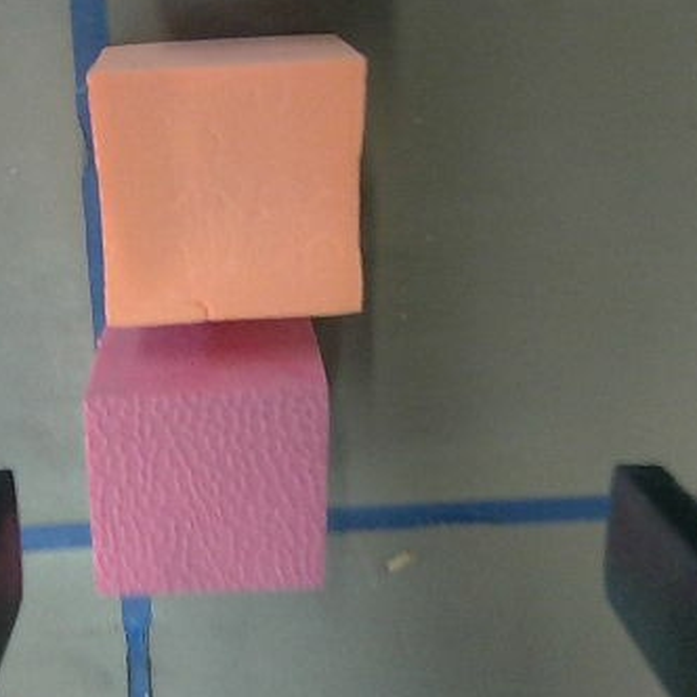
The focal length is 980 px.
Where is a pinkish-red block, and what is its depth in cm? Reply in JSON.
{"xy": [204, 414], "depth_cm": 24.2}
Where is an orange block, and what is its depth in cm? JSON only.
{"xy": [227, 141], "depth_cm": 22.0}
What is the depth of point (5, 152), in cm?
27.7
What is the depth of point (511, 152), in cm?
28.0
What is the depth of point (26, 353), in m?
0.30
